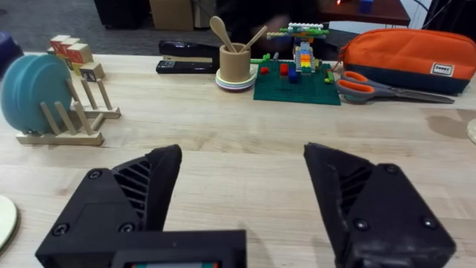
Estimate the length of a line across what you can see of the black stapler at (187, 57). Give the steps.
Actual size ≈ 6.3 cm
Opposite edges: (187, 42), (187, 73)
Apparent size = 73 - 42 = 31 px
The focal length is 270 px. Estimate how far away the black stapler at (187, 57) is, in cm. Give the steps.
Distance = focal length × actual size / apparent size = 270 × 6.3 / 31 = 54.9 cm
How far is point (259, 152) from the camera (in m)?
0.41
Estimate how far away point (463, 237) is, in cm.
30.3
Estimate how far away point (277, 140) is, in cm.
42.7
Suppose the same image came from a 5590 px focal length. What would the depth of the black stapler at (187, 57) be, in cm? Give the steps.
Distance = focal length × actual size / apparent size = 5590 × 6.3 / 31 = 1136.0 cm
